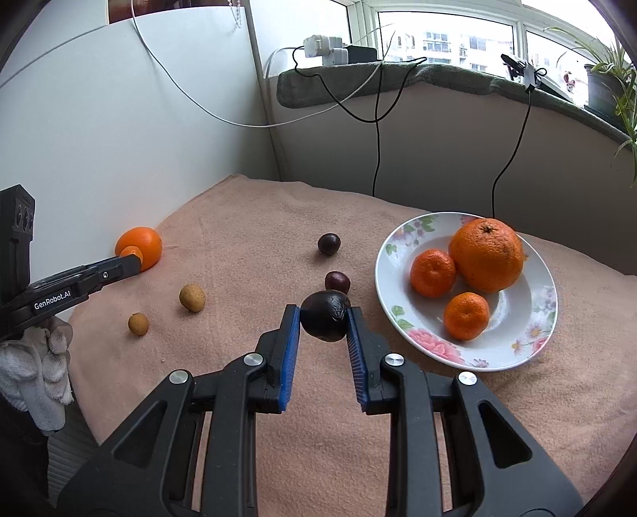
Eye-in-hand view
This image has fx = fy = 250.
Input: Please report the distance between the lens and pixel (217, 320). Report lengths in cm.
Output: The camera is 21.6 cm from pixel (217, 320).
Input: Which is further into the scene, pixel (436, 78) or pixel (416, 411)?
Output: Pixel (436, 78) is the more distant one.
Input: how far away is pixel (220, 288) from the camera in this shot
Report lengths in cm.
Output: Depth: 24.9 cm.
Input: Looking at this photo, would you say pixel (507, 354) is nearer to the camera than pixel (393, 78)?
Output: yes
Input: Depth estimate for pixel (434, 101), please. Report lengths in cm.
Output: 31.1 cm, roughly.
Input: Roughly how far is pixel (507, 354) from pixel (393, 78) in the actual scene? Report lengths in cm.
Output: That's roughly 41.2 cm.
